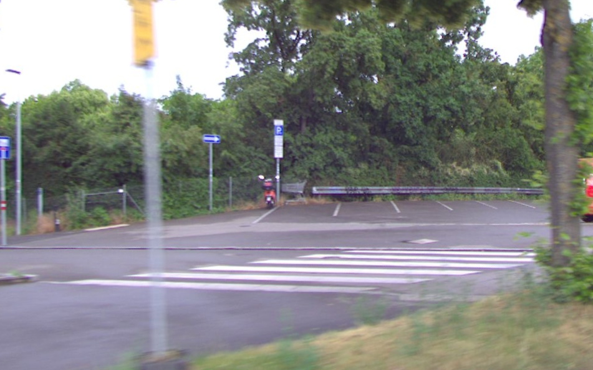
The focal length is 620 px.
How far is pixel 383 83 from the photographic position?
93.6 ft

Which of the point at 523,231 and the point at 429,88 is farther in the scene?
the point at 429,88

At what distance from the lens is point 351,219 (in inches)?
812

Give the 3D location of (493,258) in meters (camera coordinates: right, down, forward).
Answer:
(3.93, 1.41, 12.19)

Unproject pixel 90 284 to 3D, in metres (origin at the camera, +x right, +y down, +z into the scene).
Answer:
(-3.13, 1.45, 9.61)

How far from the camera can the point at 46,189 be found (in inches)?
981

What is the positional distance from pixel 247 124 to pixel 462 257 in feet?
58.4

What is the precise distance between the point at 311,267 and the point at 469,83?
2155 cm

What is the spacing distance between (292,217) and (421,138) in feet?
44.1

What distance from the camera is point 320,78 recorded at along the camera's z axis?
27032 millimetres

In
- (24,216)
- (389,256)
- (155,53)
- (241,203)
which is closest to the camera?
(155,53)

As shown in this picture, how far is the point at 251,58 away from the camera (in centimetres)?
3011

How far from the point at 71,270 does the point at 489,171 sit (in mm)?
29902

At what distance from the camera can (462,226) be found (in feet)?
59.7

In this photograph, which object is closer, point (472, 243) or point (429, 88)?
point (472, 243)

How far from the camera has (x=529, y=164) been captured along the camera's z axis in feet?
129

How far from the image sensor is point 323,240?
15.6 meters

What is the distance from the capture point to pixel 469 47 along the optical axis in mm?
40549

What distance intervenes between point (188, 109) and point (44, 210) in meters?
8.66

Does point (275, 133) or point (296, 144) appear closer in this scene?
point (275, 133)

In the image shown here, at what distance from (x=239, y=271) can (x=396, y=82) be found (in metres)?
22.1

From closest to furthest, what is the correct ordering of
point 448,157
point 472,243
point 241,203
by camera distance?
1. point 472,243
2. point 241,203
3. point 448,157

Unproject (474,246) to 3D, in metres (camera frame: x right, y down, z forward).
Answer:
(4.03, 1.34, 13.90)
